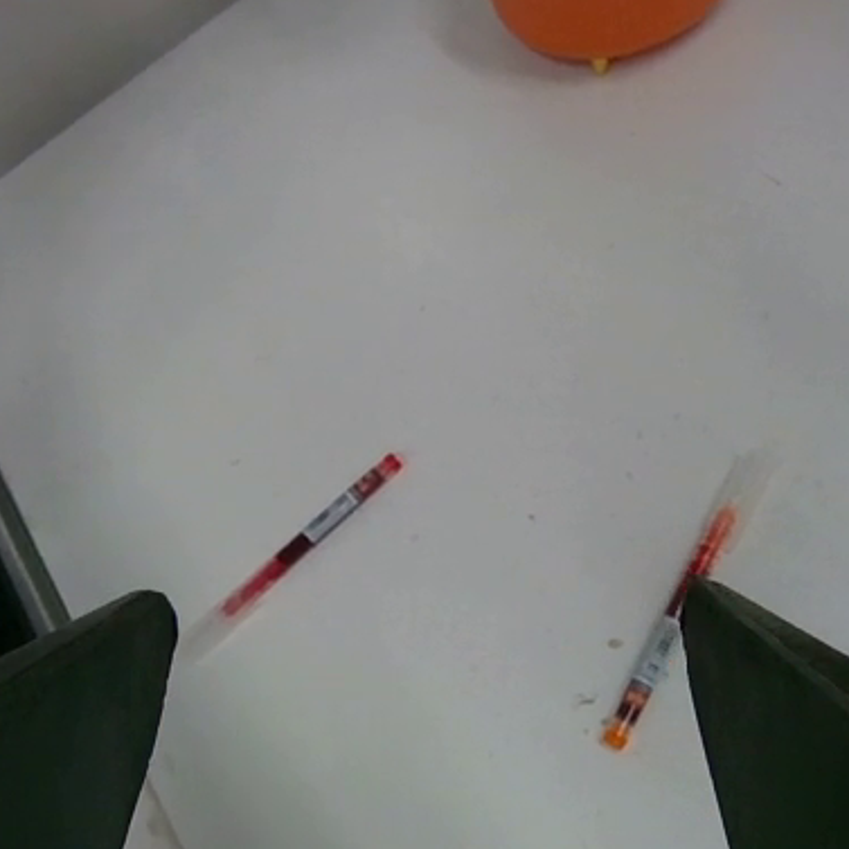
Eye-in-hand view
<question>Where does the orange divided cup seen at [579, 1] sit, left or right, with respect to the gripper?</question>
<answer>From what I can see, right.</answer>
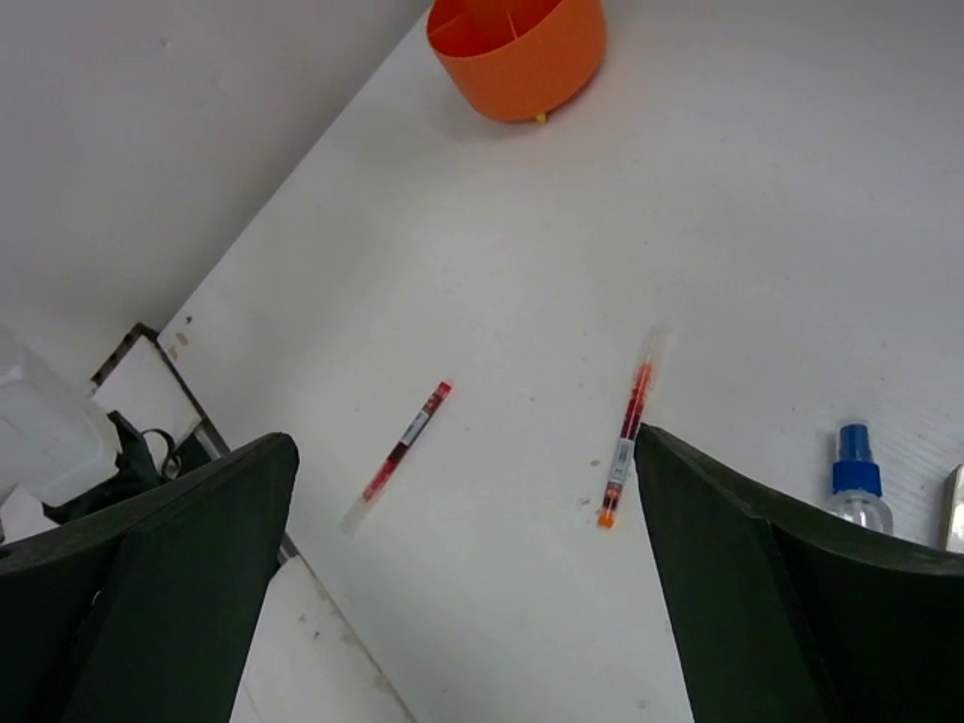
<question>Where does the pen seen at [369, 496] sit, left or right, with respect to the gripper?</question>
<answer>From what I can see, left.</answer>
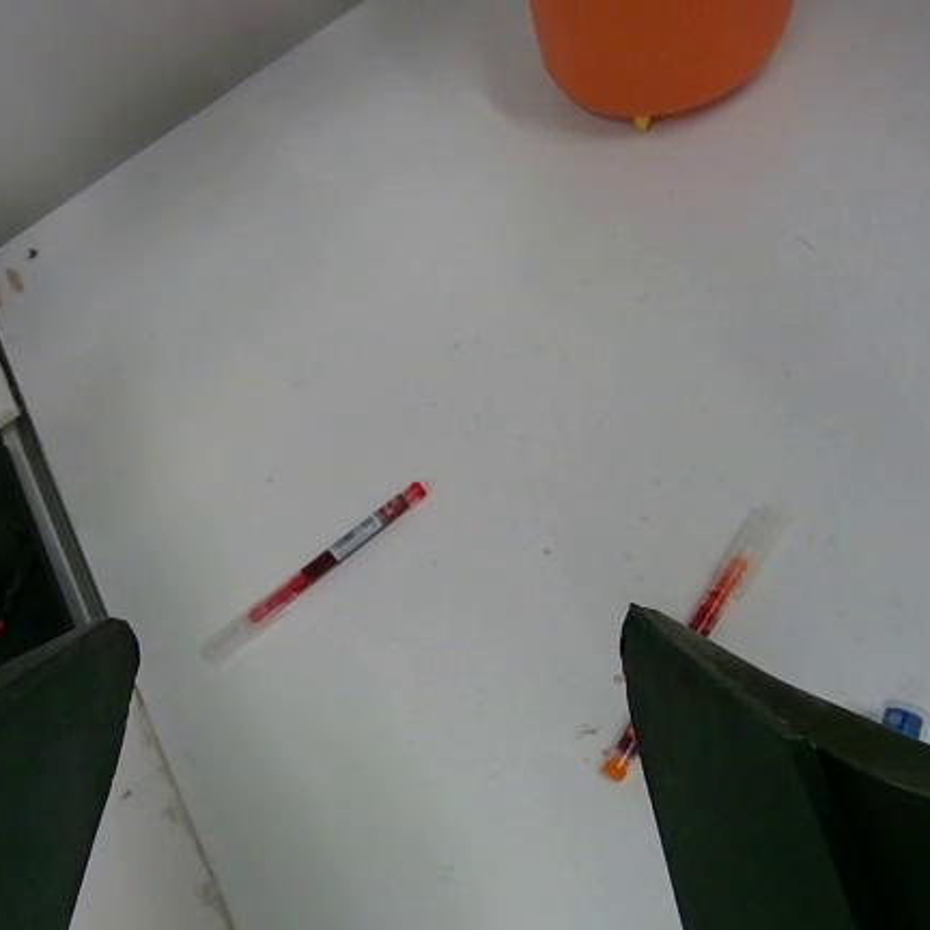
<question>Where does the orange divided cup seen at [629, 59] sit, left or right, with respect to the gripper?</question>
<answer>From what I can see, right.</answer>
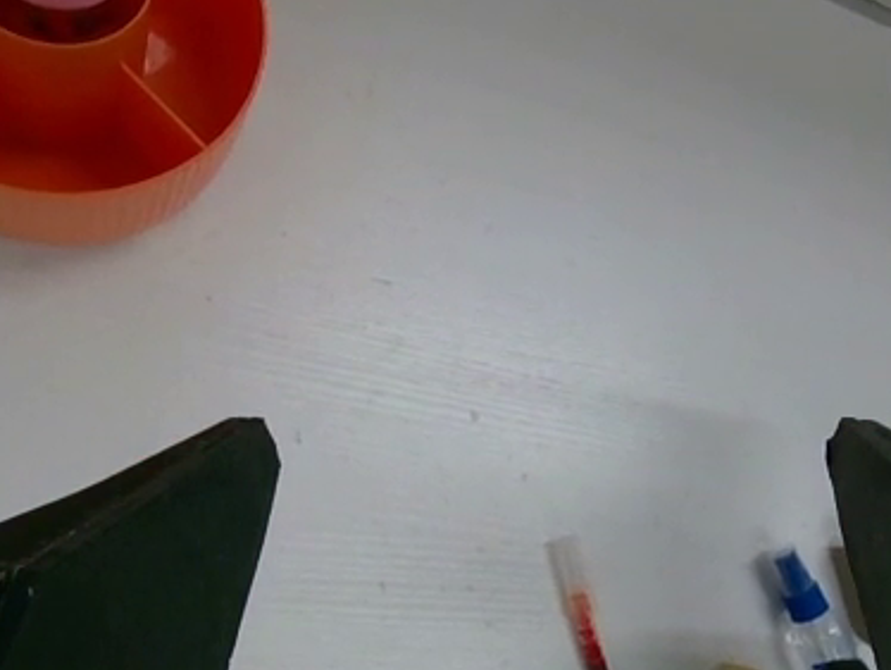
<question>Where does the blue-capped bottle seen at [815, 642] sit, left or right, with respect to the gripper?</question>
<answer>From what I can see, right.</answer>
